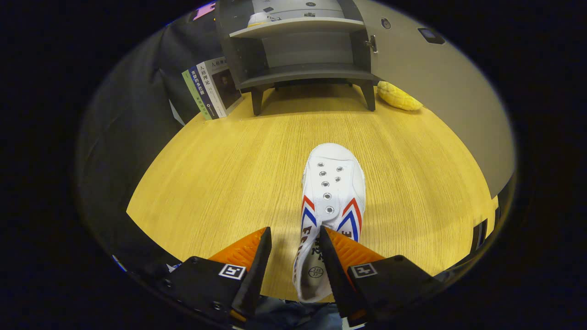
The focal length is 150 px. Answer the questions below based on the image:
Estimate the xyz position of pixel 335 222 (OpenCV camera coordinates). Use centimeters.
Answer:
(3.7, 5.7, 13.5)

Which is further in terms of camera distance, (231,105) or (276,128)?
(231,105)

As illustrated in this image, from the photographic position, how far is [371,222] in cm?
16.3

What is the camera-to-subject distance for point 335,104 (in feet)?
1.161

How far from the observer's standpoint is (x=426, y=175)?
183 mm

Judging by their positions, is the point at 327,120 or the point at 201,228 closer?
the point at 201,228

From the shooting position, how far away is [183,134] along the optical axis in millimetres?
421

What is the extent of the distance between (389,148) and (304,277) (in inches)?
10.11

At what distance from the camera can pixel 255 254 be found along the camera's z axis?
91 millimetres

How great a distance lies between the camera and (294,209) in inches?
7.75

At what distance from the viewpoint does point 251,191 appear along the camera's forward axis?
8.91 inches

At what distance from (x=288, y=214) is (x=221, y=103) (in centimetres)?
43.3

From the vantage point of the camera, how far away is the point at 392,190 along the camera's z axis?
0.600ft

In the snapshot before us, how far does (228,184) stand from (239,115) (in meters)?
0.279

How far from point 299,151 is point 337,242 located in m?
0.192

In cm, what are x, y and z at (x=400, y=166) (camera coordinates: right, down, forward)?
(16.7, -0.8, 20.4)

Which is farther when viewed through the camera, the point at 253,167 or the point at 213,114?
the point at 213,114

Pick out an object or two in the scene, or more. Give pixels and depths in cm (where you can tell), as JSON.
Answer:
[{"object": "shoe cabinet", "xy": [302, 50]}, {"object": "table", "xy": [220, 174], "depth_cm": 26.0}, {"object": "white canvas shoe", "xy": [334, 197], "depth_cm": 14.5}]
